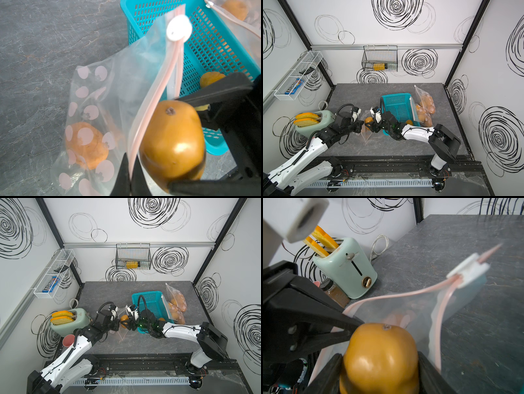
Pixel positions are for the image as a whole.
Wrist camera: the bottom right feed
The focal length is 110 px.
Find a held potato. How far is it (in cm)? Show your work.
Position in the image: (380, 347)
Opposite edges: (343, 358), (417, 358)
Size in the image = 417 - 343 = 74 px
Real size: about 5.1 cm
Distance from the camera = focal length * real size / size in the image = 110 * 5.1 / 74 = 7.6 cm
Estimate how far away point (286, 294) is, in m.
0.083
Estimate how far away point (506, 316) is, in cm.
20.6
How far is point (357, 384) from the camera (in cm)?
6.5
